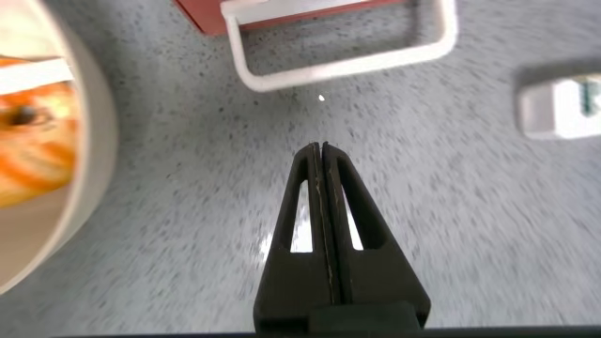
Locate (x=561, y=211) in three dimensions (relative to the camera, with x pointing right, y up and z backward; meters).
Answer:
(0.233, -0.038, -0.262)

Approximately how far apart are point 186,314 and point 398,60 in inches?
10.23

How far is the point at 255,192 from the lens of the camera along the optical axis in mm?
249

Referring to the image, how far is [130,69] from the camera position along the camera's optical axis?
0.774 feet

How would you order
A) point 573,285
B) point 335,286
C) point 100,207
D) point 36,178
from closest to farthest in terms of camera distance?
point 335,286, point 36,178, point 100,207, point 573,285

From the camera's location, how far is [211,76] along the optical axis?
0.239 meters

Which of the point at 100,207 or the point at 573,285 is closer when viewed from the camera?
the point at 100,207

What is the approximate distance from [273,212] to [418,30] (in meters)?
0.188

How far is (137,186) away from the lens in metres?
0.245

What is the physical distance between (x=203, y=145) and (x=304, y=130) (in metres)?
0.082

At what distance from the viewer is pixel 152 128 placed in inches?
9.49

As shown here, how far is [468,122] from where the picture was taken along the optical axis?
25.1 centimetres

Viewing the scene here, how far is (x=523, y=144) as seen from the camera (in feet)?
0.835

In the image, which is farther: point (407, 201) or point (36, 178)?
point (407, 201)

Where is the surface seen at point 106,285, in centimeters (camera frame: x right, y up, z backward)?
(-15.8, -9.9, -25.2)

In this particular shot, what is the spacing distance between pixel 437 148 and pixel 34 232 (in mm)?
297

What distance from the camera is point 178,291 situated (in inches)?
10.04
